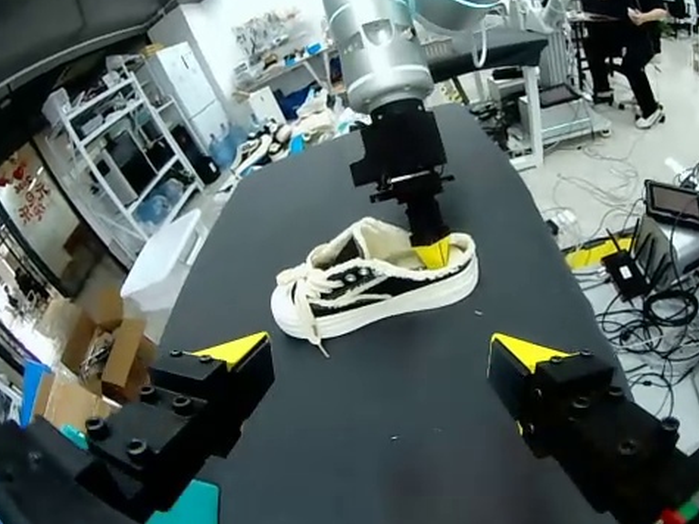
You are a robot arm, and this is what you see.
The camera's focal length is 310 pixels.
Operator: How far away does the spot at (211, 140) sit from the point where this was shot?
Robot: 361.2 centimeters
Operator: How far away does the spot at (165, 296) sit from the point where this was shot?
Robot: 88.7 centimeters
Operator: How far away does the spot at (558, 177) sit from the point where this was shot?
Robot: 135.7 centimeters
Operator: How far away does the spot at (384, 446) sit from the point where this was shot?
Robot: 26.3 centimeters
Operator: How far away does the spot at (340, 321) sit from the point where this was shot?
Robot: 36.3 centimeters
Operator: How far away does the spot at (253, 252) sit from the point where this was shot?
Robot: 58.6 centimeters
